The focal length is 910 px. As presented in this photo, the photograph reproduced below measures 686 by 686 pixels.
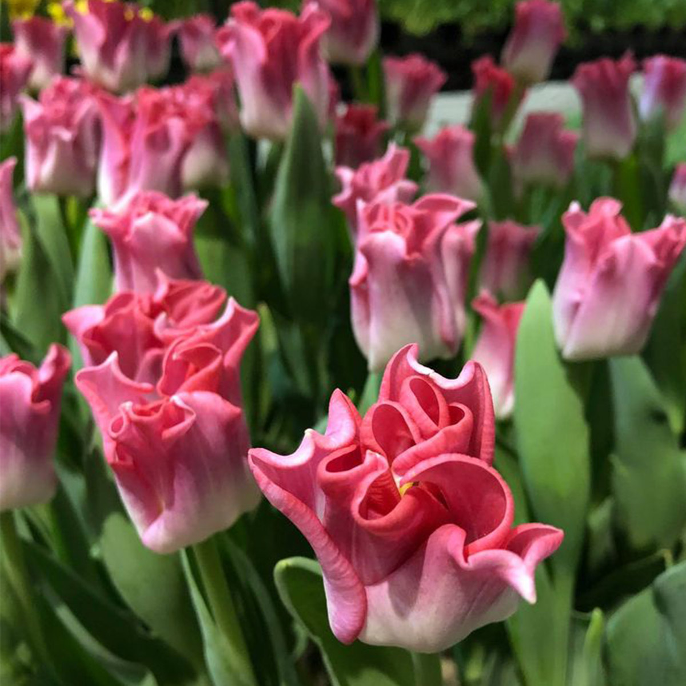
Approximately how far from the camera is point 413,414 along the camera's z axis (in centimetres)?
21

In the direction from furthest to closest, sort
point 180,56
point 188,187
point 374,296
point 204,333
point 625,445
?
point 180,56
point 188,187
point 625,445
point 374,296
point 204,333

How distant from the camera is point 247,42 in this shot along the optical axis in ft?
1.94

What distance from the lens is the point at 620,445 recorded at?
49 cm

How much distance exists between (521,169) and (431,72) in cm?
15

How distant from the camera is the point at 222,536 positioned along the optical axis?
0.40 metres

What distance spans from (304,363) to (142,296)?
0.26 metres

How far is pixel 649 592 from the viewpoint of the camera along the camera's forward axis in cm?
37

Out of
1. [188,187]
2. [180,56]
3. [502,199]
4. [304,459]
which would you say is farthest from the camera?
[180,56]

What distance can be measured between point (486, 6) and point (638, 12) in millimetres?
552

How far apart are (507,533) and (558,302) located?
23 cm

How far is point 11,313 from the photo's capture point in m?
0.59

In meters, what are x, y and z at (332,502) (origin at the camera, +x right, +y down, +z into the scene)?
(0.00, 0.04, 0.21)

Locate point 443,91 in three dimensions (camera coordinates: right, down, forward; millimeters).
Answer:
(261, -651, 2361)

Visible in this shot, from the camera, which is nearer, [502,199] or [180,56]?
[502,199]

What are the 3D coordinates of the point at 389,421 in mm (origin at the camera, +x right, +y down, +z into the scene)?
(11, 19, 216)

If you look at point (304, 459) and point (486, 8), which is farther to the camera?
point (486, 8)

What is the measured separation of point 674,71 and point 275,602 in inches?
25.1

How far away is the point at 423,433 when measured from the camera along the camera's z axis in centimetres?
21

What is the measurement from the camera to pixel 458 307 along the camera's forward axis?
43 cm

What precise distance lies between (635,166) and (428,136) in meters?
1.20

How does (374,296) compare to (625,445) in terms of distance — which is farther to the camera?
(625,445)

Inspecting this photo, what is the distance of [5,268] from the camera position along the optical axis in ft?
1.82
